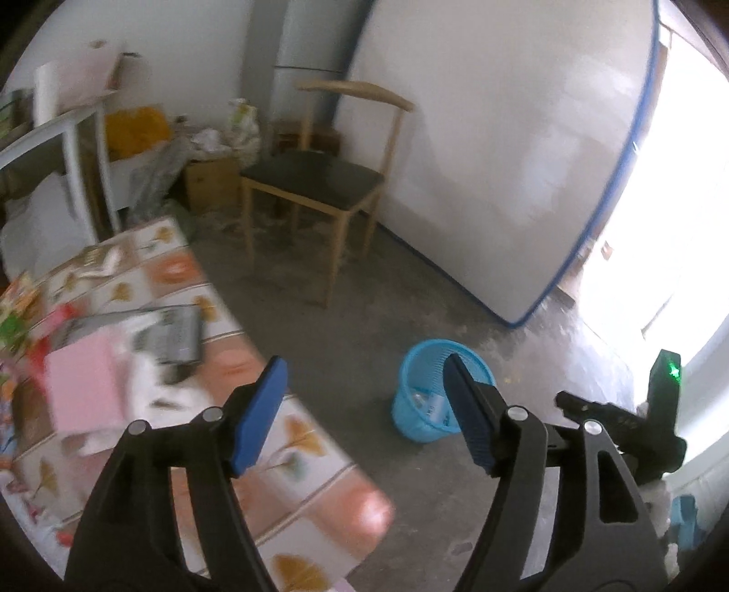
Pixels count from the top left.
What's the z-distance of the spot at (544, 148) from the camera? (Unit: inches)

Approx. 30.7 inches

Give an estimate of the distance between the spot at (544, 148) and the spot at (472, 404). (Unit: inches)

Approx. 42.8 inches

Tell me: the spot at (272, 509) or the spot at (395, 319), which is nearer the camera?

The spot at (272, 509)

Compute the norm of the vector from the spot at (493, 332) to the spot at (272, 509). (Unit: inches)

Approx. 43.2 inches

Depth to the spot at (383, 329), please. (Unit: inches)

Approx. 38.4 inches

What's the camera depth reading for the spot at (325, 390)? (Unit: inches)

Approx. 29.9 inches

